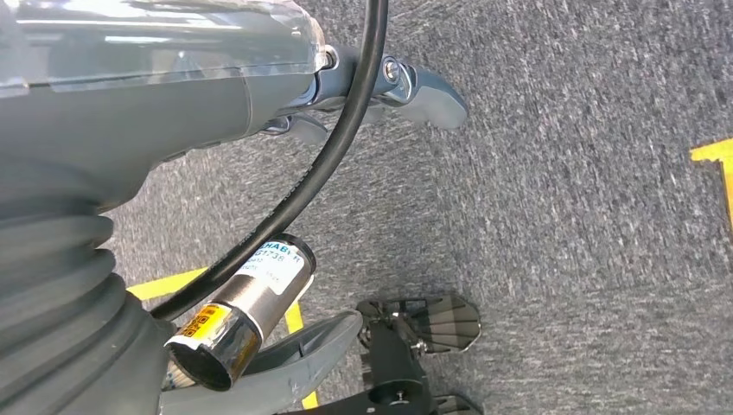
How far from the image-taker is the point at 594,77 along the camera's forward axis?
1.982ft

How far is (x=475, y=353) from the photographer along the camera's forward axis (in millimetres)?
684

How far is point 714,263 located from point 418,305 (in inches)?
18.05

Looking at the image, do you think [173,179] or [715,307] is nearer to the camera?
[715,307]

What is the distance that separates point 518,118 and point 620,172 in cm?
18.2

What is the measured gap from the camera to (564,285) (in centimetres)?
62.6

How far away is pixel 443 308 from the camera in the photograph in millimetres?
689

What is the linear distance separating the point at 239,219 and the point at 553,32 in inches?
29.39

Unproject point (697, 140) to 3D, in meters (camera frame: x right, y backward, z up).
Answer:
(0.496, -0.554, 0.096)

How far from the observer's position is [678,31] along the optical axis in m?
0.56

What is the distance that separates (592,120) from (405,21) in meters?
0.39

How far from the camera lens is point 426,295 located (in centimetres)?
72.0

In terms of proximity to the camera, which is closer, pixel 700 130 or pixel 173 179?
pixel 700 130

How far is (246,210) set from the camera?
2.885 ft

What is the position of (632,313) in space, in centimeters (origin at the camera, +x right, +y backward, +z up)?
(42.4, -59.0, -17.4)

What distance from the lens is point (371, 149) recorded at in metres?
0.76

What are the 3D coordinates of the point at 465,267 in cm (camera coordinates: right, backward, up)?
(18.2, -68.9, -11.7)

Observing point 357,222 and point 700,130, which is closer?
point 700,130

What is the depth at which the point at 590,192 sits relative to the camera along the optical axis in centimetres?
60.9

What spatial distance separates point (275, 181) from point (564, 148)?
1.921ft

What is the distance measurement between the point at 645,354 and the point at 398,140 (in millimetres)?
546
